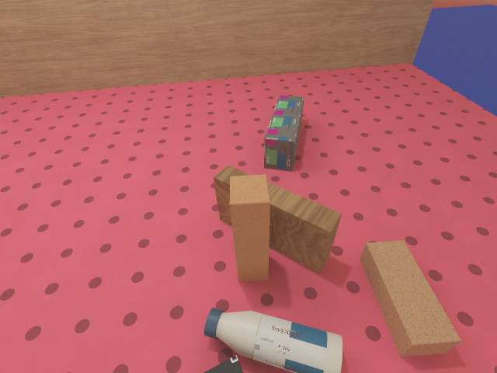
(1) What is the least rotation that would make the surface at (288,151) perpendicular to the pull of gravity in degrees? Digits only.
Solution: 90
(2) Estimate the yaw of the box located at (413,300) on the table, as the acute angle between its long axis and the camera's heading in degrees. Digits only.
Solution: 2
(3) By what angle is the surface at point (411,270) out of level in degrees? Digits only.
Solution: 0
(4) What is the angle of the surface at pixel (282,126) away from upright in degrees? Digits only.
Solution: 90
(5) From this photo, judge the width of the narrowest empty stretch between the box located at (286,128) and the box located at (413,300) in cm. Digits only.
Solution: 21.1
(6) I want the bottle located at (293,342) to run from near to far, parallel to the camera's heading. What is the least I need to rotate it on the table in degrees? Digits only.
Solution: 72
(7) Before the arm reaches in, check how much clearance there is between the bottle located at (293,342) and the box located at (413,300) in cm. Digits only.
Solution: 6.6
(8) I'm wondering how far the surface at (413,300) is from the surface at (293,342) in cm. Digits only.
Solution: 14.8
